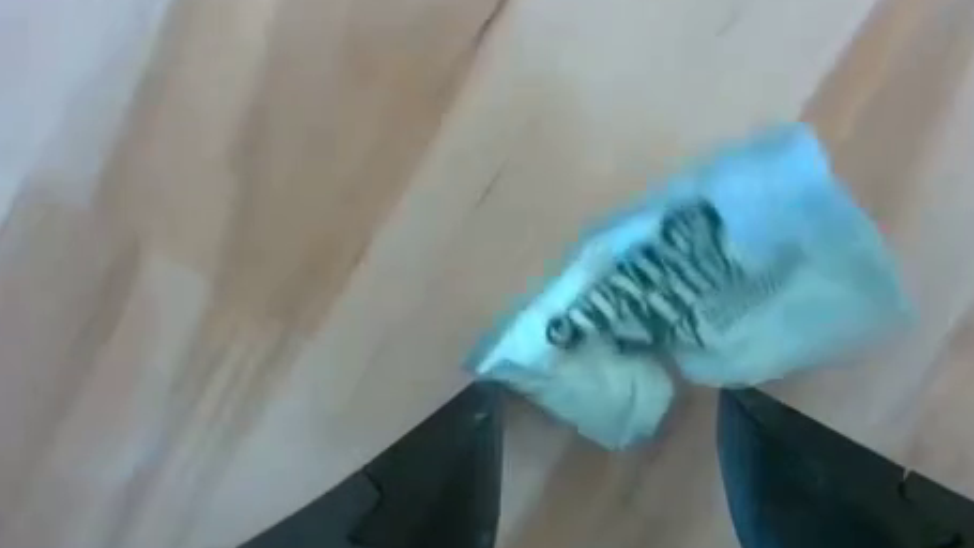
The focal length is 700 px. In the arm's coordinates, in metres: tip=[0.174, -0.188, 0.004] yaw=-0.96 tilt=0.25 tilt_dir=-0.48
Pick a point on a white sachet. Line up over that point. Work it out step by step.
White sachet: at (731, 281)
Where the gripper would land: (613, 412)
Offset right in the picture ≈ 0.017 m
Offset up in the picture ≈ 0.021 m
Picture right, in the arm's axes = (cos(yaw), sin(yaw)) = (cos(-0.96), sin(-0.96)) = (0.574, -0.819)
Picture up, in the arm's axes = (-sin(yaw), cos(yaw)) = (0.819, 0.574)
Move = offset right * picture right + offset up * picture up = 0.017 * (0.574, -0.819) + 0.021 * (0.819, 0.574) = (0.027, -0.002) m
New position = tip + move = (0.174, -0.188) + (0.027, -0.002) = (0.201, -0.190) m
Length of the move = sqrt(0.027^2 + (-0.002)^2) = 0.027 m
Lined up already (within 0.02 m)? 0.027 >= 0.02, so no
